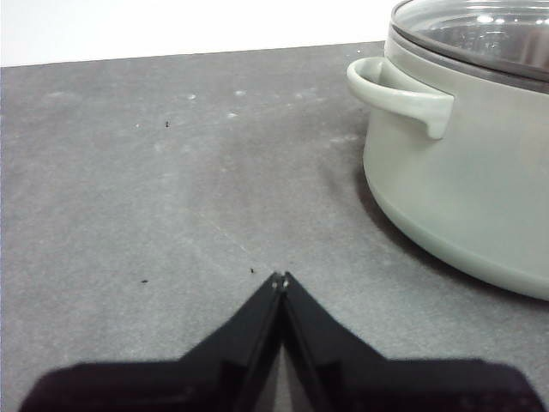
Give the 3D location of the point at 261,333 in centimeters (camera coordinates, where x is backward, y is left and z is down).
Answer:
(-9.0, 0.5, 2.9)

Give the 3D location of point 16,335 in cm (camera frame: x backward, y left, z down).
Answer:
(-23.1, 15.7, 7.6)

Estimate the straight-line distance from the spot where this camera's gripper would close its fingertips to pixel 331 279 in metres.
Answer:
0.135

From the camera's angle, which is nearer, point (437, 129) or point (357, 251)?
point (437, 129)

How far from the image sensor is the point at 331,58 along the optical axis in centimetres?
64.5

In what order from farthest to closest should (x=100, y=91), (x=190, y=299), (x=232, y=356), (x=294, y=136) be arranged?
(x=100, y=91)
(x=294, y=136)
(x=190, y=299)
(x=232, y=356)

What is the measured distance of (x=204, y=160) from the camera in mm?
389

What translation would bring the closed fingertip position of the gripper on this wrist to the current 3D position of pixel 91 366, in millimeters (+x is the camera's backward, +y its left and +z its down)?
(76, 27, -4)

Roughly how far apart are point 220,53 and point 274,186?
0.429 m

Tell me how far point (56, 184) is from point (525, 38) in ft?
1.418

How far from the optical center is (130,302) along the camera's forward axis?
0.817ft

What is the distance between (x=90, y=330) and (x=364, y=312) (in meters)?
0.165

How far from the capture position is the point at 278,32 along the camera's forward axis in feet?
2.302

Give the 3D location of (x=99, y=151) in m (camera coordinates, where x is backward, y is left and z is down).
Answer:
(-0.406, 0.189, -0.057)

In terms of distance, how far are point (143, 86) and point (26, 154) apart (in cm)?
20.4

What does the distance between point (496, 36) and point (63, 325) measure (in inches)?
15.61

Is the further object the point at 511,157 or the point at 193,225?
the point at 193,225

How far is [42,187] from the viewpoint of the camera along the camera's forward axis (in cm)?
35.4

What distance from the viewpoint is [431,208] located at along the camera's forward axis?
238 millimetres

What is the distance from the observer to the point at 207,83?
563mm

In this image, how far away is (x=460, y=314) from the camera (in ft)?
0.776

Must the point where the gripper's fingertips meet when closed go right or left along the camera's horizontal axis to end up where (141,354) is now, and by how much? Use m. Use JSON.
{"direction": "left", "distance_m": 0.078}

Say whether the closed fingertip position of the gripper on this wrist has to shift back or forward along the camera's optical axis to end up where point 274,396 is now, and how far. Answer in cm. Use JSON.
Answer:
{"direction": "forward", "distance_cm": 6.5}

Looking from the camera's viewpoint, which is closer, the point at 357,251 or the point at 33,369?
the point at 33,369

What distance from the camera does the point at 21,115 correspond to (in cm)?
48.3

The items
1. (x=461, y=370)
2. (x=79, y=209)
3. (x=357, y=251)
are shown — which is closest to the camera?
(x=461, y=370)

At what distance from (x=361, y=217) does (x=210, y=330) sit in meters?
0.149
